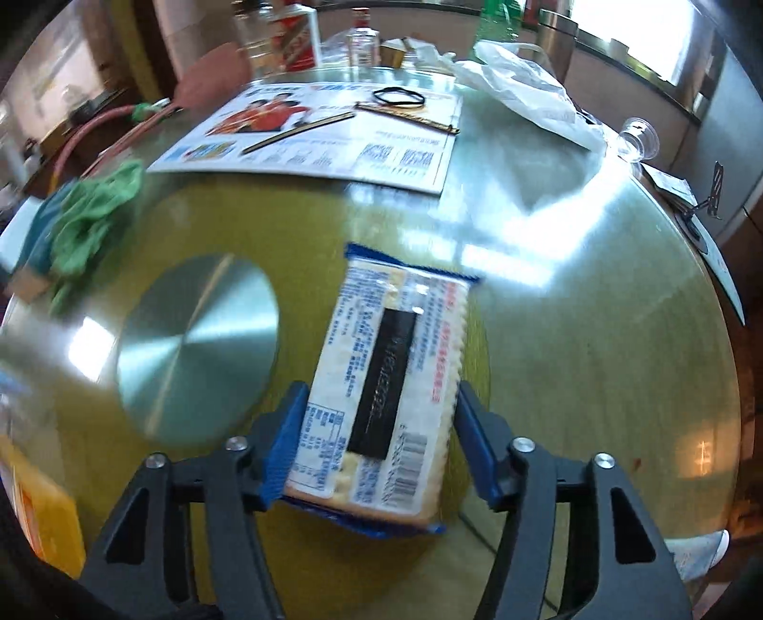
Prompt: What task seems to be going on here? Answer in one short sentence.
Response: The gripper seems to be picking up or putting down a wrapped food packet on the table.

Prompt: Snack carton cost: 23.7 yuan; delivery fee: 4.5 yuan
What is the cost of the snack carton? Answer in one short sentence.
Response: The snack carton costs 23.7 yuan.

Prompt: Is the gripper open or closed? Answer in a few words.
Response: Partly open, around a packet.

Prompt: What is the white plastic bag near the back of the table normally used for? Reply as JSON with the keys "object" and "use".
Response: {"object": "white plastic bag", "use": "carrying or holding items"}

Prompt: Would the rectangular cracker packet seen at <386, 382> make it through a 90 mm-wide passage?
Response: yes

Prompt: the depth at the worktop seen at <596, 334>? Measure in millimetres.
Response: 150 mm

